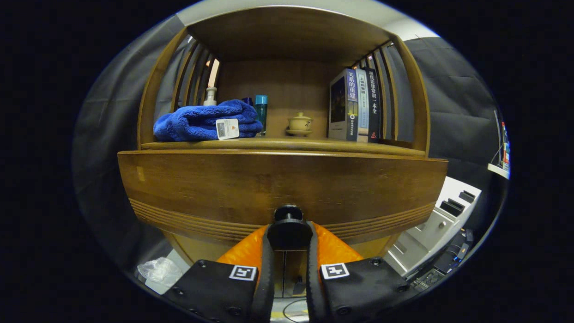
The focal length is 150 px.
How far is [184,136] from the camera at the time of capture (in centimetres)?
17.7

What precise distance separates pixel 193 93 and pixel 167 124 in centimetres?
25.3

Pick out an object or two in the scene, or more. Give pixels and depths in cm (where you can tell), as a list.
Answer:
- folded blue towel (205,121): 19.5 cm
- small lidded tea bowl (299,123): 45.5 cm
- pump bottle (210,95): 40.5 cm
- dark round knob (289,214)
- white cabinet (438,221)
- plastic bag (158,271)

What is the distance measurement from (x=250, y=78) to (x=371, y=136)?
50.9 centimetres

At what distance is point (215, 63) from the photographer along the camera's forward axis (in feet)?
1.419

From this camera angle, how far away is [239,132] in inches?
10.56

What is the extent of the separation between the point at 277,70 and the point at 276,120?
248 millimetres

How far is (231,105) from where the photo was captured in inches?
9.65

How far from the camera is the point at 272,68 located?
507mm

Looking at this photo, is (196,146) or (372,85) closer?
(196,146)

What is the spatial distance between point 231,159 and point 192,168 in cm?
5.1

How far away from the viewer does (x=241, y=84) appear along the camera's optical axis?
0.516 m

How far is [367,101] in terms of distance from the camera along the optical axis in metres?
0.356

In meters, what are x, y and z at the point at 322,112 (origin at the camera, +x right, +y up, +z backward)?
(0.134, 0.220, -0.547)

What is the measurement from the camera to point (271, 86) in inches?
20.59

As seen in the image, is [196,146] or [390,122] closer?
[196,146]

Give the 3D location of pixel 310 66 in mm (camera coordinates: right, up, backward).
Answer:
(93, 455, -509)

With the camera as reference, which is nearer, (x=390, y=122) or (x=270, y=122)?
(x=390, y=122)
